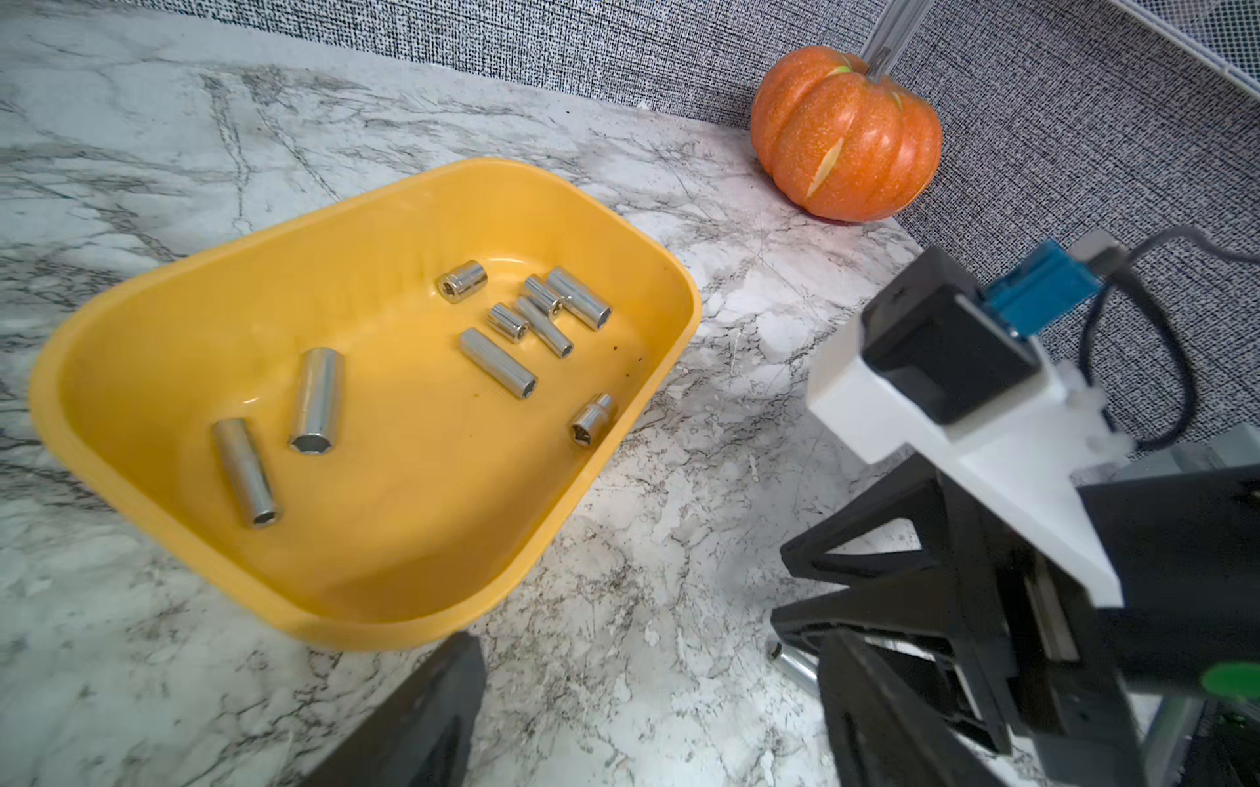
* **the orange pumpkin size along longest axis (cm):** 20.2
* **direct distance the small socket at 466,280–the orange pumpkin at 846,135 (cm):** 39.8
